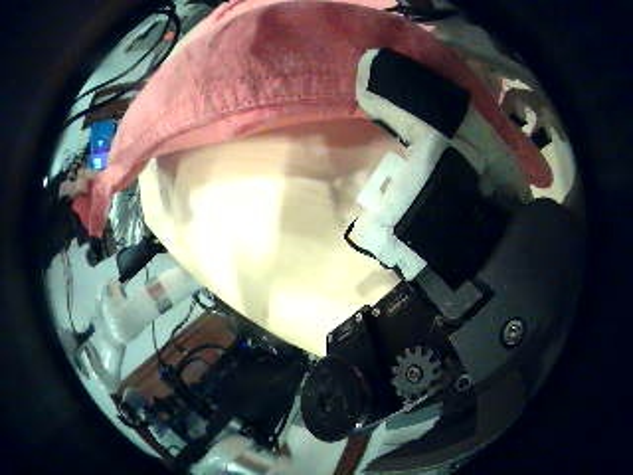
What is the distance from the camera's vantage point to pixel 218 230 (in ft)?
0.624

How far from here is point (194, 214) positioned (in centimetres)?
20.6

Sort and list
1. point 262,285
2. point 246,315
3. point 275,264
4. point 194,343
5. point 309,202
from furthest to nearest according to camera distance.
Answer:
1. point 194,343
2. point 246,315
3. point 262,285
4. point 275,264
5. point 309,202

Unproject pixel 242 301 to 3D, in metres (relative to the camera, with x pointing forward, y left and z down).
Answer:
(0.230, 0.120, 0.117)

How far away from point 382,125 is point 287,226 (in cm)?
11.7

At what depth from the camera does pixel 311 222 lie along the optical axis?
133 mm

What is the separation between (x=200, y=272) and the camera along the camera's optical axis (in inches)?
10.44

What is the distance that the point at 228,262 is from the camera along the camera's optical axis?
0.674 ft

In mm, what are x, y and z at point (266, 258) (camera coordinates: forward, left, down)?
(170, 54, 29)

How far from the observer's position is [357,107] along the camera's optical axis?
8.8cm

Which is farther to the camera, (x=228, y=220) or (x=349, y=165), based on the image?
(x=228, y=220)

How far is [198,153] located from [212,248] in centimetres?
14.5

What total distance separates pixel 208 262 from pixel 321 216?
230 mm

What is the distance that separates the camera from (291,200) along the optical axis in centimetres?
13.3

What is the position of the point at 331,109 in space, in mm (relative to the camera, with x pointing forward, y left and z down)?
(95, -15, -96)

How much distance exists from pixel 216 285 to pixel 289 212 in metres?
0.235

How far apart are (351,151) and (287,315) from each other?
0.687ft

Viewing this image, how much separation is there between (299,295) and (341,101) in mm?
196

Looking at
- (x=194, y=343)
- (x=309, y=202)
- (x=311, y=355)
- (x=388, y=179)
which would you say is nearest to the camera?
(x=388, y=179)

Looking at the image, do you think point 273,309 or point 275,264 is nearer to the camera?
point 275,264

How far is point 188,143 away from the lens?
0.536 feet

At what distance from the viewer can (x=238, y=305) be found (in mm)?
243

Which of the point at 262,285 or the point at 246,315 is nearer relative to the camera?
the point at 262,285
